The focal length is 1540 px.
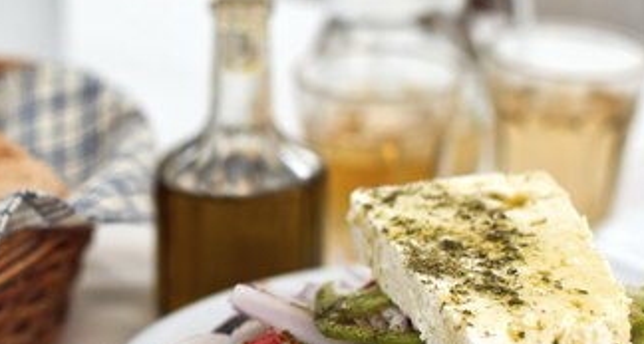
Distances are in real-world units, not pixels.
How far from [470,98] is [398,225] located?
1.02ft

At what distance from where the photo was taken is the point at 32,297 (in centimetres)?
79

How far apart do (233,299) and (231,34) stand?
6.0 inches

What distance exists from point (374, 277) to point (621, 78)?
34cm

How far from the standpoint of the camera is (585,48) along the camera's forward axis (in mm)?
1089

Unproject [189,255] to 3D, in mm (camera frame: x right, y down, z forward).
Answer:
(-71, 45, 829)

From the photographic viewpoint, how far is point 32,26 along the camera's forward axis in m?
1.08

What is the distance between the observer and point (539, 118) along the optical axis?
99cm

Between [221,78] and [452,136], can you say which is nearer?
[221,78]

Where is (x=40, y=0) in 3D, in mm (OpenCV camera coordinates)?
(-200, -122, 1085)

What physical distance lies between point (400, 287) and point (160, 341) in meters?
0.13

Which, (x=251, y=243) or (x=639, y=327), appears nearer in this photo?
(x=639, y=327)

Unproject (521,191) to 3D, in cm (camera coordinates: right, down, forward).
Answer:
(9, 1, 73)

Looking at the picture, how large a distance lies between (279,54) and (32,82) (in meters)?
0.40

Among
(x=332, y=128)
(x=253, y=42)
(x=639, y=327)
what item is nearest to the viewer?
(x=639, y=327)

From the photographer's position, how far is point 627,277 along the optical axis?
760mm

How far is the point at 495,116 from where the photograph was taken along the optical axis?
39.9 inches

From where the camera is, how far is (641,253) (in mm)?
911

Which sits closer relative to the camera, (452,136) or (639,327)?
(639,327)

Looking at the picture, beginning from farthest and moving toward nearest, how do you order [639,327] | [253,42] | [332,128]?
[332,128], [253,42], [639,327]

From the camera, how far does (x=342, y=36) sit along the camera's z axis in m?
0.99

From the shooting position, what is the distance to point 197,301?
0.83 m

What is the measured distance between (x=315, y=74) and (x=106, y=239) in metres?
0.17
